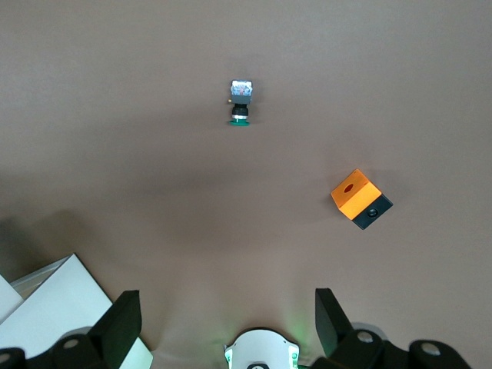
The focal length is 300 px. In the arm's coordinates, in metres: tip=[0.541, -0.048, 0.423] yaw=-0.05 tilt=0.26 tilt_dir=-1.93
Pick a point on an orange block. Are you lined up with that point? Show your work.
Orange block: pixel (356, 192)
Going straight down, the gripper lands at: (257, 137)
Error right in the image: about 0.175 m
Error up in the image: about -0.082 m
Image right, in the arm's axes = (cos(yaw), sin(yaw)) = (cos(-0.05), sin(-0.05)) = (0.999, -0.050)
Image up, in the arm's axes = (-sin(yaw), cos(yaw)) = (0.050, 0.999)
Move = error right * image right + error up * image up = 0.175 * (0.999, -0.050) + (-0.082) * (0.050, 0.999) = (0.171, -0.091) m
New position = tip + move = (0.541, -0.048) + (0.171, -0.091) = (0.712, -0.139) m
Length of the move = sqrt(0.171^2 + (-0.091)^2) = 0.194 m
Lined up (within 0.02 m)? 0.194 >= 0.02, so no
